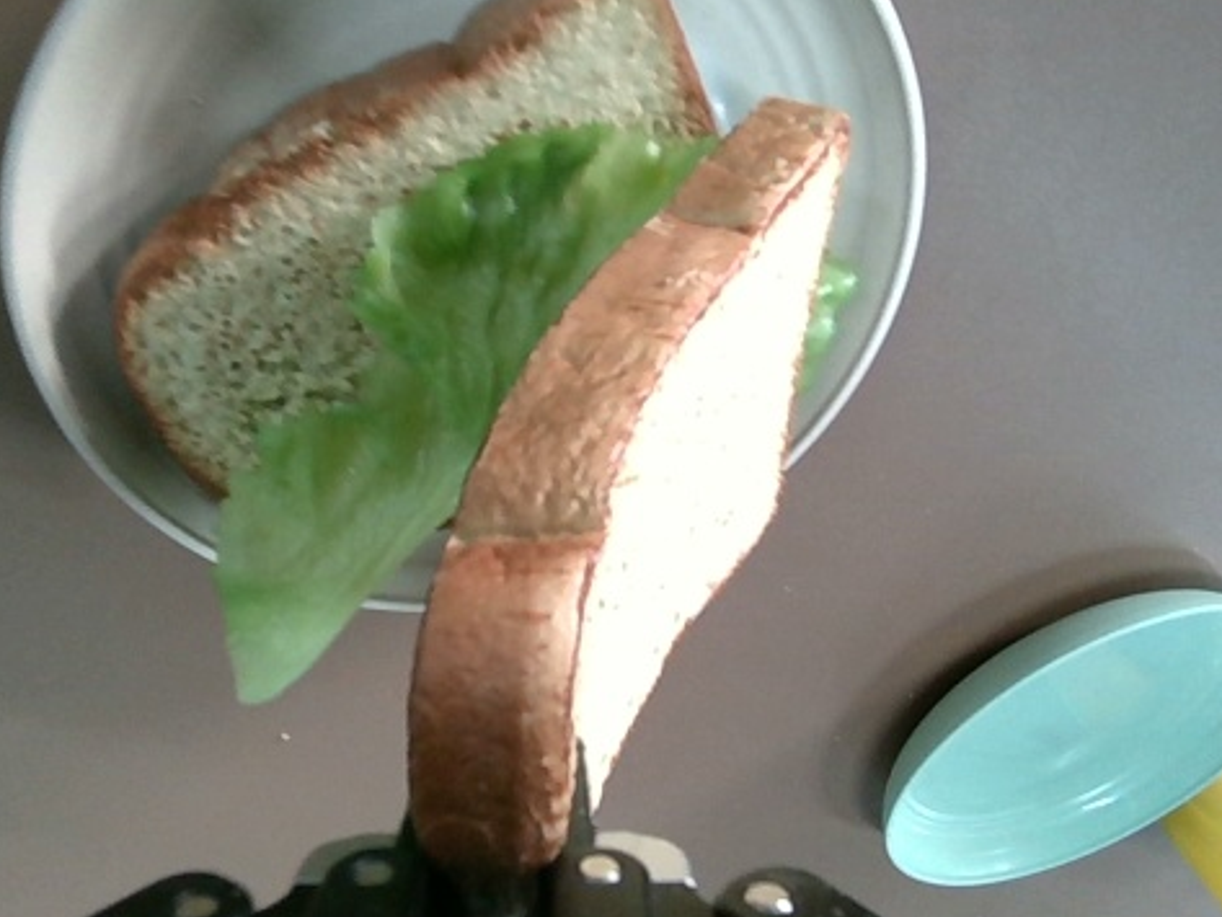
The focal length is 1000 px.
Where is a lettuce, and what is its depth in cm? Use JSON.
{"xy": [430, 339], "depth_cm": 18.7}
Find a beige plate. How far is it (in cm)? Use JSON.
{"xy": [197, 19], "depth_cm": 18.5}
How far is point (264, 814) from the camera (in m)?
0.354
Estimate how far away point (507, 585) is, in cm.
10.8
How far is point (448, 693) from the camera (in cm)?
10.9
